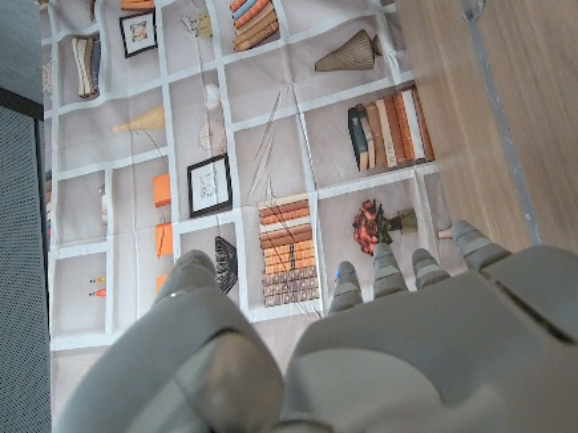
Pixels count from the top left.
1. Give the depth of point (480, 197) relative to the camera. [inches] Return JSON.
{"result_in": 13}
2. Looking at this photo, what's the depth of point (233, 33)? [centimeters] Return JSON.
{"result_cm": 70}
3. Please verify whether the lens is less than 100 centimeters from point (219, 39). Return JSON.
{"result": true}
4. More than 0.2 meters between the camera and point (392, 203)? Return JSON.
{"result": true}
